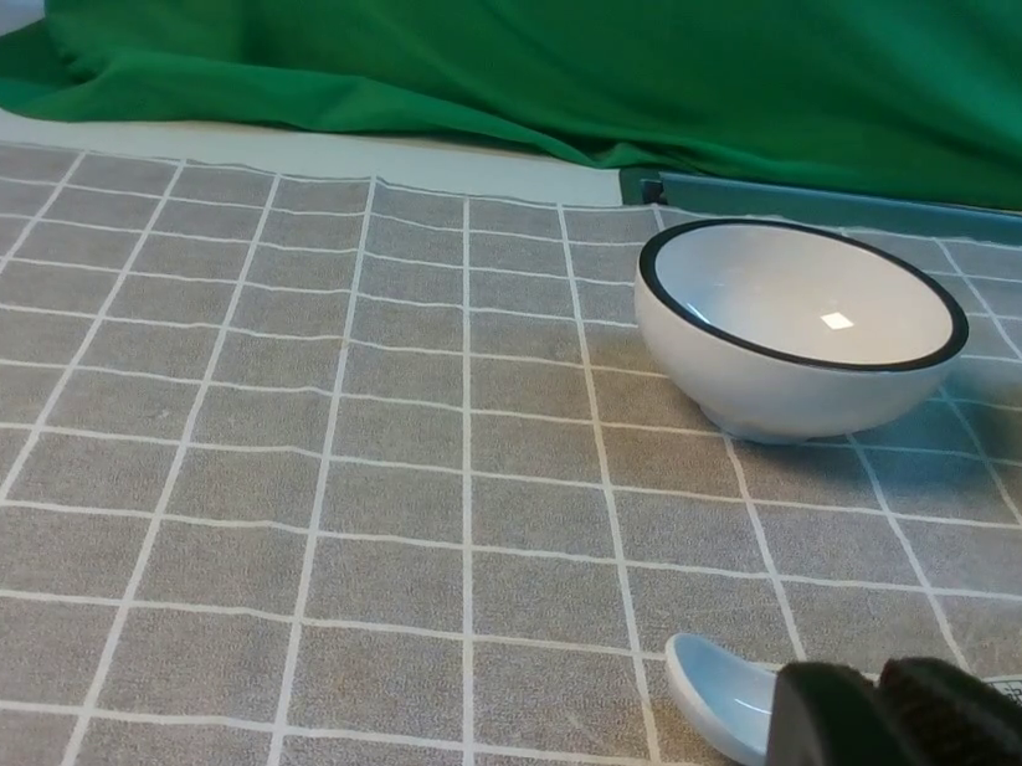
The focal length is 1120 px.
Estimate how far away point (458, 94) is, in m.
0.61
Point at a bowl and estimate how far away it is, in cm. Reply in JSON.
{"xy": [802, 330], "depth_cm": 42.9}
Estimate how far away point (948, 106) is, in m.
0.59
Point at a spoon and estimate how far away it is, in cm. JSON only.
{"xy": [719, 684], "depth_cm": 28.0}
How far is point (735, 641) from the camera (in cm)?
32.3
